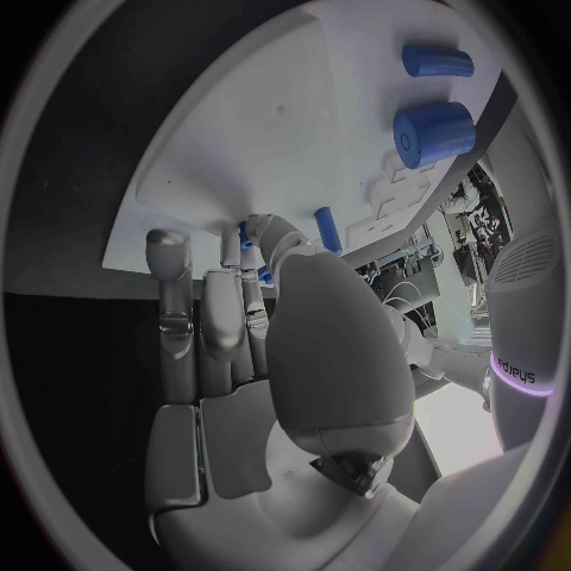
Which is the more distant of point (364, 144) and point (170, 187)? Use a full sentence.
Checking point (364, 144) against point (170, 187), the farther from the camera turns out to be point (364, 144).
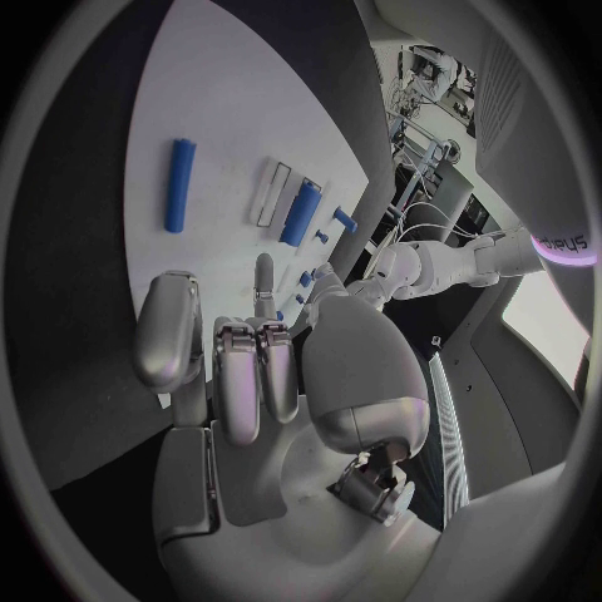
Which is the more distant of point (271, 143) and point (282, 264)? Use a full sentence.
Checking point (271, 143) against point (282, 264), the farther from the camera turns out to be point (282, 264).
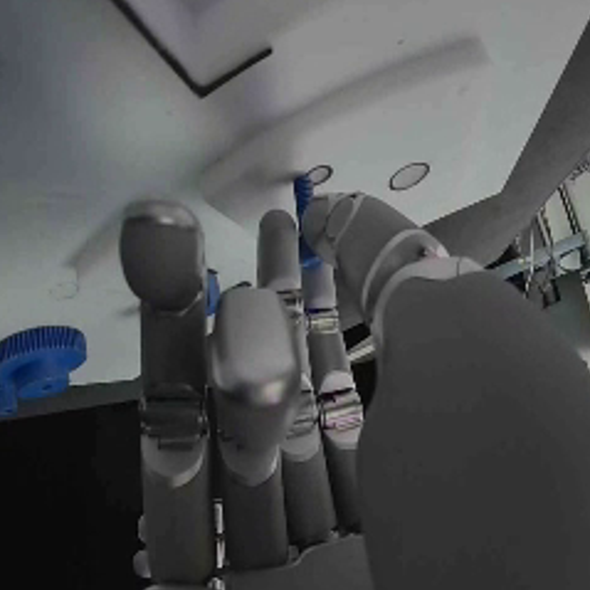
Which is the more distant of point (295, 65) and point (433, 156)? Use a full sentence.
Checking point (295, 65) against point (433, 156), the farther from the camera turns out to be point (433, 156).
